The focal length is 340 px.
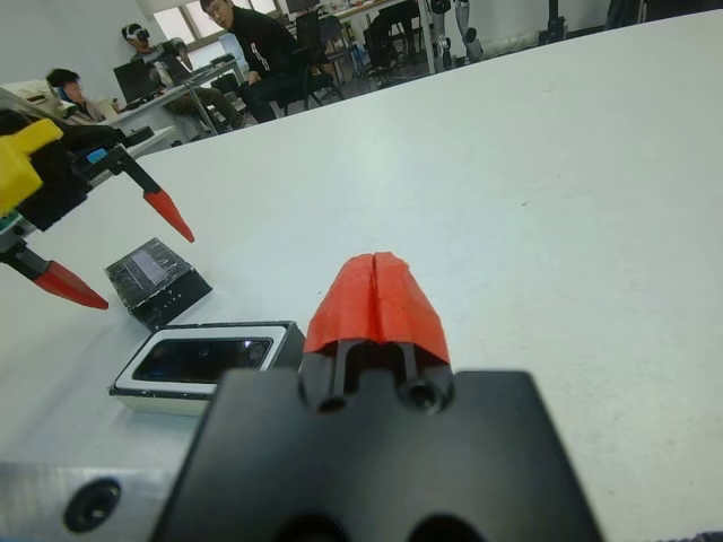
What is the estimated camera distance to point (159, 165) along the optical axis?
0.694m

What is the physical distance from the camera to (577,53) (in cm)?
41.4

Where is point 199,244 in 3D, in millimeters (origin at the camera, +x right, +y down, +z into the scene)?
(-176, -49, 341)

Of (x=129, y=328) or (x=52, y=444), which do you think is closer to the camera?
(x=52, y=444)

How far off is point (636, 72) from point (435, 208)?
26.9cm

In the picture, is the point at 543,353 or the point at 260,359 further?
the point at 260,359

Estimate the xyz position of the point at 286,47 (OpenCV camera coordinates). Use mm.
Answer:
(-487, -1376, 1883)

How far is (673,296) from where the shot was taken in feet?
0.472

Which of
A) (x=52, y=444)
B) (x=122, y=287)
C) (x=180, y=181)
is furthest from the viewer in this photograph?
(x=180, y=181)

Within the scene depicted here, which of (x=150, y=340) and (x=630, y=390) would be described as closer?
(x=630, y=390)

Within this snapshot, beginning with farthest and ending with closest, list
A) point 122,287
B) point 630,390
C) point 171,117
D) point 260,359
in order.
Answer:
point 171,117, point 122,287, point 260,359, point 630,390

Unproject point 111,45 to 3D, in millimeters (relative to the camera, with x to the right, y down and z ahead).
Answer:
(-1900, -1795, 2378)

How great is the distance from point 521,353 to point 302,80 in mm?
2261

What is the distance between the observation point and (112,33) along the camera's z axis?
7.808 feet

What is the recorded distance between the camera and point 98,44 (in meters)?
2.292

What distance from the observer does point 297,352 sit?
176 millimetres

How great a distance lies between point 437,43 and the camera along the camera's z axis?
2196mm

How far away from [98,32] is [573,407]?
3.509 meters

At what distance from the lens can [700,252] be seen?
15.6cm

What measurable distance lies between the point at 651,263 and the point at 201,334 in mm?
236

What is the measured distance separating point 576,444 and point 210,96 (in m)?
3.011

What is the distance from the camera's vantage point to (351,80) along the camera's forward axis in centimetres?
290.6

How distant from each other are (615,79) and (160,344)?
45.3cm
